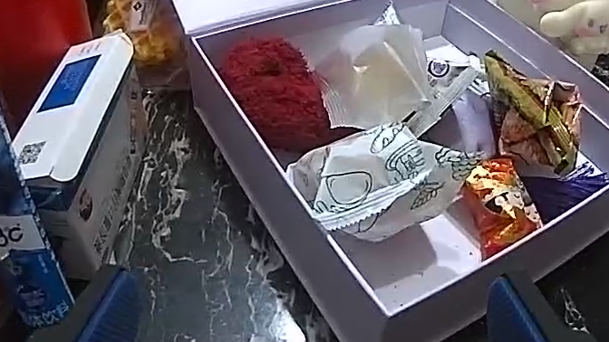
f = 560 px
Question: In pixel coordinates, is x of the white snack wrapper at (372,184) minus x of the red scrubber negative or positive?
Answer: positive

Question: If you walked around to the far side and faced the camera, would the white snack wrapper be on your right or left relative to the red scrubber?
Answer: left

